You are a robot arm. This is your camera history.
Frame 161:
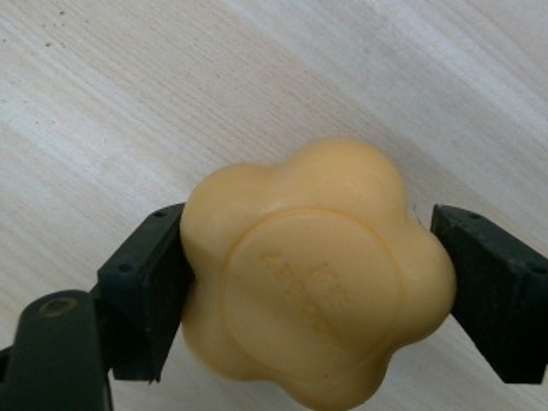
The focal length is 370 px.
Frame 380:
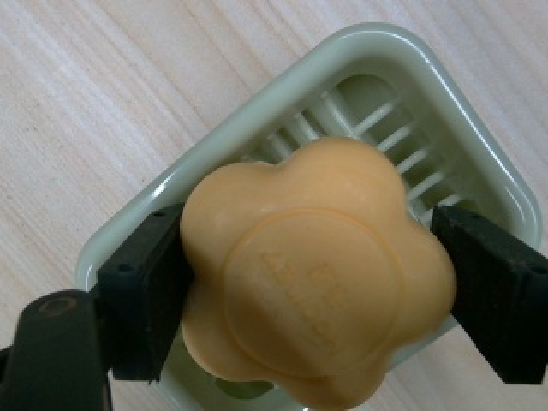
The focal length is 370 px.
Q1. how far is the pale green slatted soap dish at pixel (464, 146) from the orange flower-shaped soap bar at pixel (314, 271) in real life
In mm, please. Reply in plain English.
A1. distance from the orange flower-shaped soap bar at pixel (314, 271) to the pale green slatted soap dish at pixel (464, 146) is roughly 58 millimeters

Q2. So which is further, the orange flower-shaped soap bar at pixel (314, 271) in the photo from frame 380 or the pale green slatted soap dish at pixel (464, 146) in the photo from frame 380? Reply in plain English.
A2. Of the orange flower-shaped soap bar at pixel (314, 271) in the photo from frame 380 and the pale green slatted soap dish at pixel (464, 146) in the photo from frame 380, the one farther from the camera is the pale green slatted soap dish.

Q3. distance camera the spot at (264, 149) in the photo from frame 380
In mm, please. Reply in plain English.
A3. Measured from the camera, the spot at (264, 149) in the photo from frame 380 is 116 millimeters away.

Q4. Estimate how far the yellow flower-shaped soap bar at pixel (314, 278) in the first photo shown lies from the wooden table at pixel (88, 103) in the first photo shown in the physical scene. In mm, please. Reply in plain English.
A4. A string stretched from the wooden table at pixel (88, 103) in the first photo shown to the yellow flower-shaped soap bar at pixel (314, 278) in the first photo shown would measure 112 millimeters.

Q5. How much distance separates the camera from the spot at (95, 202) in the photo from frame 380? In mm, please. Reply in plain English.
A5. In camera coordinates, the spot at (95, 202) in the photo from frame 380 has a depth of 139 millimeters.

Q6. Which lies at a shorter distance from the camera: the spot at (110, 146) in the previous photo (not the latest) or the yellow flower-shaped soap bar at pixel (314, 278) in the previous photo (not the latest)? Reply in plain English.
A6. The spot at (110, 146) in the previous photo (not the latest) and the yellow flower-shaped soap bar at pixel (314, 278) in the previous photo (not the latest) differ in depth, and the closer of them is the yellow flower-shaped soap bar at pixel (314, 278) in the previous photo (not the latest).

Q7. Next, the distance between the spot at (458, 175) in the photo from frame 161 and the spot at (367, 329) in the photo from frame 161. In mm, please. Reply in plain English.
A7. Measured in 3D, the distance from the spot at (458, 175) in the photo from frame 161 to the spot at (367, 329) in the photo from frame 161 is 85 millimeters.

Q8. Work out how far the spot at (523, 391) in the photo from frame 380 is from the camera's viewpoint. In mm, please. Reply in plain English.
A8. The spot at (523, 391) in the photo from frame 380 is at a depth of 143 millimeters.

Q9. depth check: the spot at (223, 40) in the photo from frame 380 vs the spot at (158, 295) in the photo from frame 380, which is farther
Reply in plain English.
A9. In terms of distance to the camera, between the spot at (223, 40) in the photo from frame 380 and the spot at (158, 295) in the photo from frame 380 the larger belongs to the spot at (223, 40) in the photo from frame 380.

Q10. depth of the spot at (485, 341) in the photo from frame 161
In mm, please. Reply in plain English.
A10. The spot at (485, 341) in the photo from frame 161 is at a depth of 75 millimeters.

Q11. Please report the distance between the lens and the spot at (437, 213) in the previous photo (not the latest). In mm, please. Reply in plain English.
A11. Seen from the camera, the spot at (437, 213) in the previous photo (not the latest) lies at a depth of 92 millimeters.

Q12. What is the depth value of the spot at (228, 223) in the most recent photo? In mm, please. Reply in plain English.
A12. From where the picture was taken, the spot at (228, 223) in the most recent photo is about 75 millimeters away.

